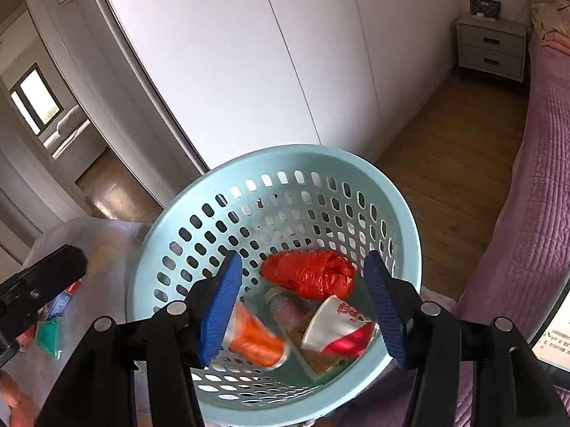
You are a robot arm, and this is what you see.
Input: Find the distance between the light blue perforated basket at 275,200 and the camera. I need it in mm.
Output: 328 mm
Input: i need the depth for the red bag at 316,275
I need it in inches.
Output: 13.2 in
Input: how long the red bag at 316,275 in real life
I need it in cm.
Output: 12.7 cm
